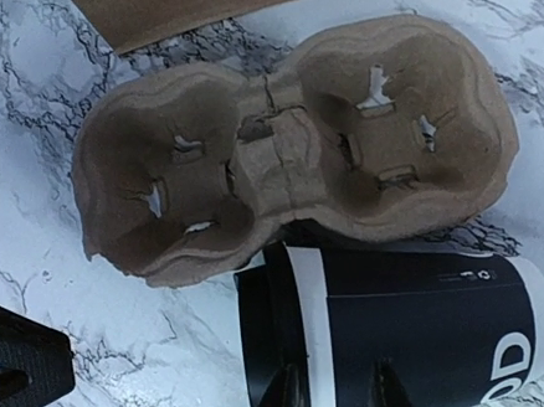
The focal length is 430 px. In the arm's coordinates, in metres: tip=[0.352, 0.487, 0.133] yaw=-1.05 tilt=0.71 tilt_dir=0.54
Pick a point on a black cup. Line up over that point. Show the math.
Black cup: at (461, 323)
Going straight down, the gripper lands at: (334, 357)
Offset right in the picture ≈ 0.046 m
Offset up in the picture ≈ 0.008 m
Picture right, in the arm's axes = (cos(yaw), sin(yaw)) = (cos(-1.05), sin(-1.05)) = (0.498, -0.867)
Picture up, in the arm's axes = (-sin(yaw), cos(yaw)) = (0.867, 0.498)
Move = offset right · picture right + offset up · picture up = 0.046 · (0.498, -0.867) + 0.008 · (0.867, 0.498) = (0.030, -0.036) m
Target = tip + move = (0.352, 0.487) + (0.030, -0.036) = (0.382, 0.451) m
Distance to move = √(0.030² + (-0.036)²) = 0.047 m
Lined up already (within 0.02 m)? 0.047 ≥ 0.02, so no
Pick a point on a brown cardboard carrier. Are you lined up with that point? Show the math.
Brown cardboard carrier: at (379, 137)
Going straight down, the gripper lands at: (334, 357)
Offset right in the picture ≈ 0.025 m
Offset up in the picture ≈ 0.101 m
Picture right, in the arm's axes = (cos(yaw), sin(yaw)) = (cos(-1.05), sin(-1.05)) = (0.498, -0.867)
Picture up, in the arm's axes = (-sin(yaw), cos(yaw)) = (0.867, 0.498)
Move = offset right · picture right + offset up · picture up = 0.025 · (0.498, -0.867) + 0.101 · (0.867, 0.498) = (0.100, 0.029) m
Target = tip + move = (0.352, 0.487) + (0.100, 0.029) = (0.452, 0.516) m
Distance to move = √(0.100² + 0.029²) = 0.104 m
Lined up (within 0.02 m)? 0.104 ≥ 0.02, so no
